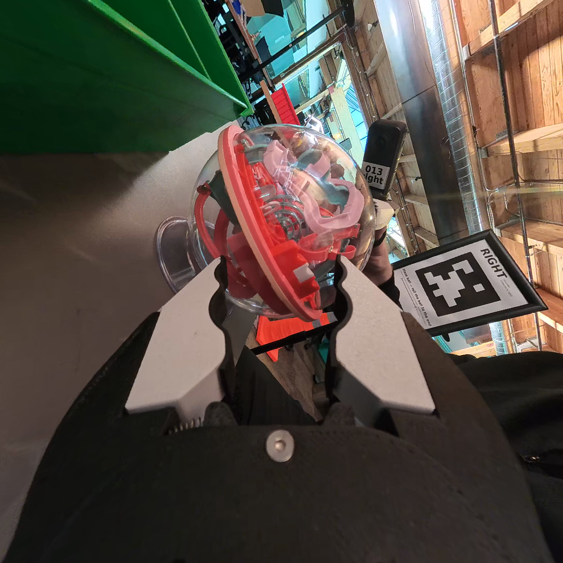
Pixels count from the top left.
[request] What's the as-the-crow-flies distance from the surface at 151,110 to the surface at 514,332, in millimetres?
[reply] Looks like 6240 millimetres.
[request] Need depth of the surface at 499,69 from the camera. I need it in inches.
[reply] It's roughly 94.7 inches from the lens.
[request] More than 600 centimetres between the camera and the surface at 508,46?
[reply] No.
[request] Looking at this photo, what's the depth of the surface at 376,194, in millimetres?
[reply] 303 millimetres.
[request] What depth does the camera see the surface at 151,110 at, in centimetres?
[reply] I'd estimate 14.1 centimetres.
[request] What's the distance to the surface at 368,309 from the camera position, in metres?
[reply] Approximately 0.091 metres.
